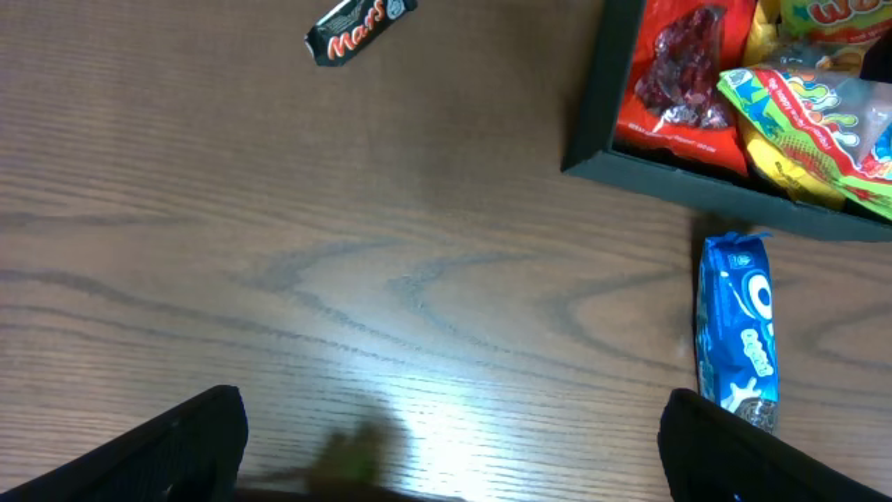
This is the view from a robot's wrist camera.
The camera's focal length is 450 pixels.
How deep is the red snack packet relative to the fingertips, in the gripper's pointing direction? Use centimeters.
22.9
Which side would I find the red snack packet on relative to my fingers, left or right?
right
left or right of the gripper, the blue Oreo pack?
right
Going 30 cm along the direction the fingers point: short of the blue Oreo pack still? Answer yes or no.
No.
